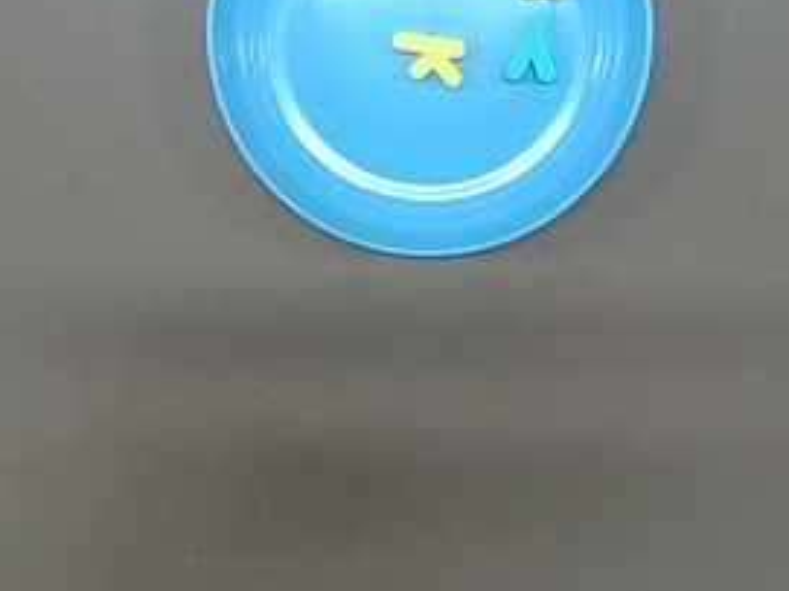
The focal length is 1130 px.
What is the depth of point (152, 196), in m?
0.54
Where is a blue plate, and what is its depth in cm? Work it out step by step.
Pixel: (432, 13)
Edge pixels: (208, 32), (650, 32)
Size in pixels = 650 − 208 = 442 px
True size ≈ 19.6 cm
Distance = focal length × true size ÷ size in pixels = 1130 × 19.6 ÷ 442 = 50.1 cm
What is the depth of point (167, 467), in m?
0.55
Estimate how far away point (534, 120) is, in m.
0.52
